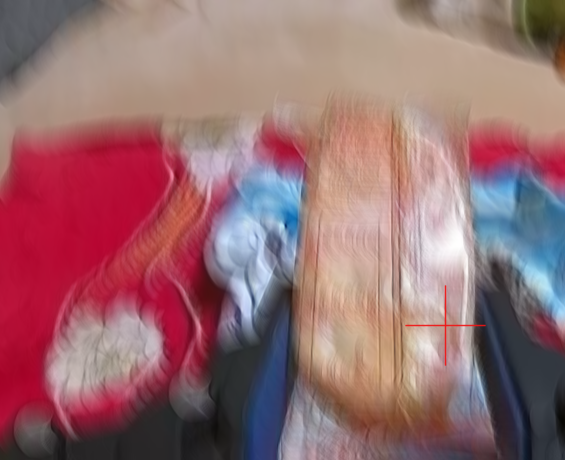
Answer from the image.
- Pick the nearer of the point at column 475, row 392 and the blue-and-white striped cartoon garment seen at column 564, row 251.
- Between the blue-and-white striped cartoon garment seen at column 564, row 251 and the point at column 475, row 392, the nearer to the camera turns out to be the point at column 475, row 392.
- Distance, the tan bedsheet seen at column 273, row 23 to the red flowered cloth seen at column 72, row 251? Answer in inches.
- Measured in 3D, the distance from the tan bedsheet seen at column 273, row 23 to the red flowered cloth seen at column 72, row 251 is 25.8 in.
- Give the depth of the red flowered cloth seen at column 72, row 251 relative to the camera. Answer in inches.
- The red flowered cloth seen at column 72, row 251 sits 18.2 in from the camera.
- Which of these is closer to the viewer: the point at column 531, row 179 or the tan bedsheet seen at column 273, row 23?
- In this photo, of the point at column 531, row 179 and the tan bedsheet seen at column 273, row 23, the one closer to the camera is the point at column 531, row 179.
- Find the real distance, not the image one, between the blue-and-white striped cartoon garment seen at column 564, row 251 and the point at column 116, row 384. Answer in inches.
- The point at column 116, row 384 lies at a distance from the blue-and-white striped cartoon garment seen at column 564, row 251 of about 15.1 in.
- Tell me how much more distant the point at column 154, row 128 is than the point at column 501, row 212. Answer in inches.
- Relative to the camera, the point at column 154, row 128 is deeper than the point at column 501, row 212 by 6.1 in.
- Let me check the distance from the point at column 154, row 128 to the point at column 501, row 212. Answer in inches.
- Measured in 3D, the distance from the point at column 154, row 128 to the point at column 501, row 212 is 15.7 in.
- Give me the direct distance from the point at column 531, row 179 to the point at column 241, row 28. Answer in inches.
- A string stretched from the point at column 531, row 179 to the point at column 241, row 28 would measure 25.5 in.
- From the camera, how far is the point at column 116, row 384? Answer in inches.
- The estimated depth of the point at column 116, row 384 from the camera is 14.4 in.
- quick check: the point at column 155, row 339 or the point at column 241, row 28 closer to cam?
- Weighing the point at column 155, row 339 against the point at column 241, row 28 for camera distance, the nearer is the point at column 155, row 339.
